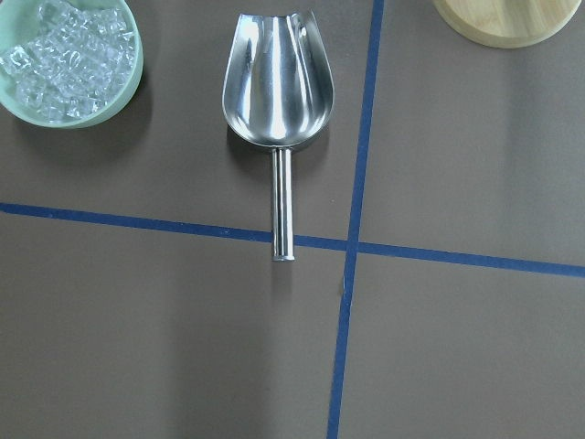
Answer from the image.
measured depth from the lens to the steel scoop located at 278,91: 38.3 centimetres
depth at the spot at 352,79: 40.5 centimetres
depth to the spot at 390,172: 39.8 centimetres
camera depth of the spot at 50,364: 39.4 centimetres
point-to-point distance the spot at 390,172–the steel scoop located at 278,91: 12.8 centimetres
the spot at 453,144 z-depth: 39.8 centimetres
